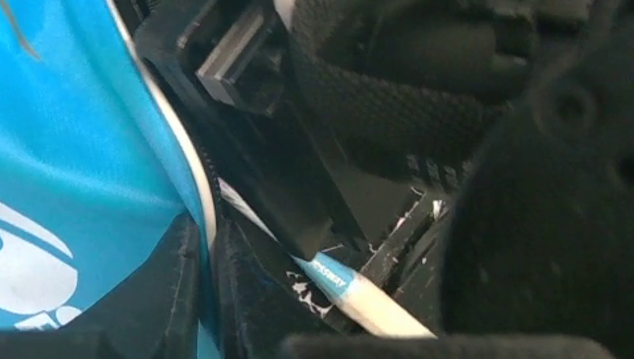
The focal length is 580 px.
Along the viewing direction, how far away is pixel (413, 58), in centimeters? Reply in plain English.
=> That's 12.6 cm.
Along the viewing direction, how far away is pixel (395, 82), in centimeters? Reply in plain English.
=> That's 12.5 cm.
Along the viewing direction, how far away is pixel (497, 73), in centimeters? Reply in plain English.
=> That's 11.9 cm.
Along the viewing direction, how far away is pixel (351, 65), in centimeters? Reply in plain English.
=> That's 12.7 cm.
